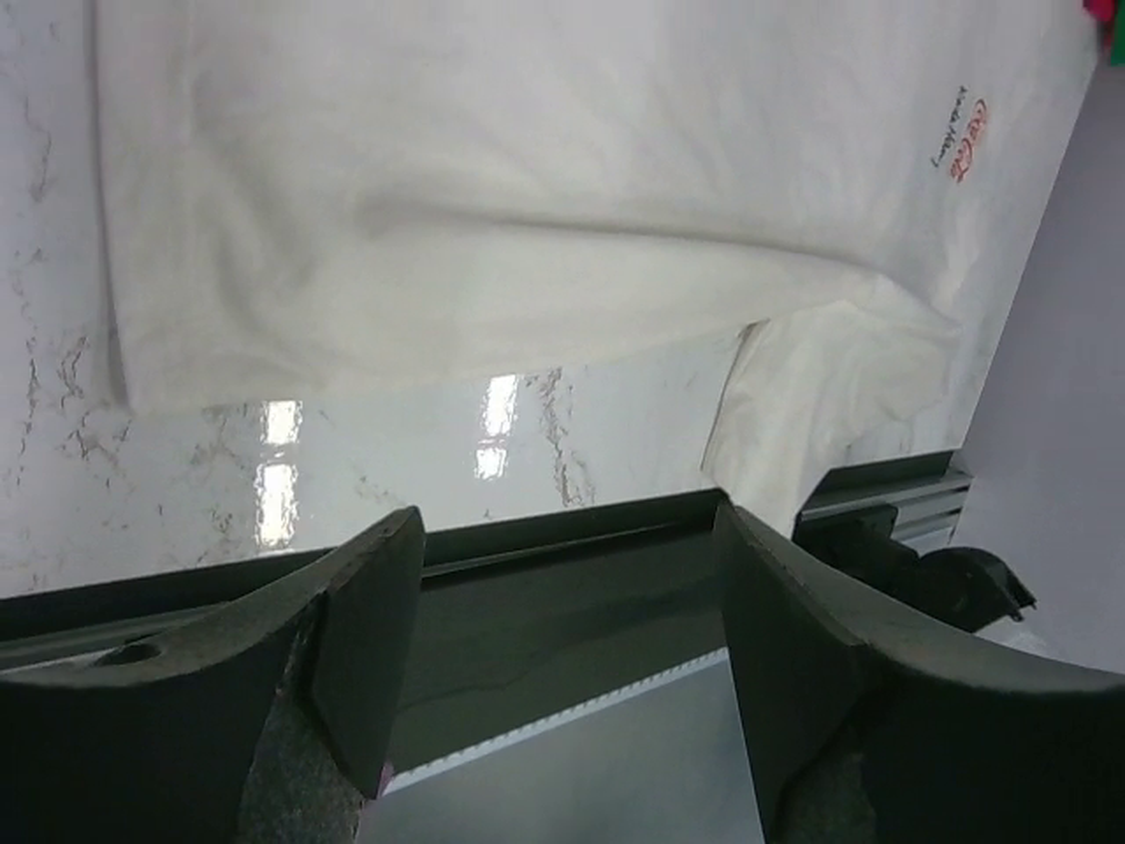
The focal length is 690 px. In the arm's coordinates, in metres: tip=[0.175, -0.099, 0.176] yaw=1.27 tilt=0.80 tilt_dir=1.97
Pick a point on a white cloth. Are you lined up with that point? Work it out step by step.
White cloth: at (364, 194)
Spot straight below the gripper: (303, 341)
Gap right in the picture ≈ 0.031 m
Gap up in the picture ≈ 0.055 m
Picture right, in the arm's axes = (cos(yaw), sin(yaw)) = (cos(1.27), sin(1.27)) = (0.296, 0.955)
Picture up, in the arm's axes = (-sin(yaw), cos(yaw)) = (-0.955, 0.296)
Move = gap right * picture right + gap up * picture up = 0.031 * (0.296, 0.955) + 0.055 * (-0.955, 0.296) = (-0.043, 0.046) m
Target = tip + move = (0.175, -0.099) + (-0.043, 0.046) = (0.132, -0.053) m
Length of the move = sqrt((-0.043)^2 + 0.046^2) = 0.063 m
Lined up (within 0.02 m)? 0.063 >= 0.02, so no
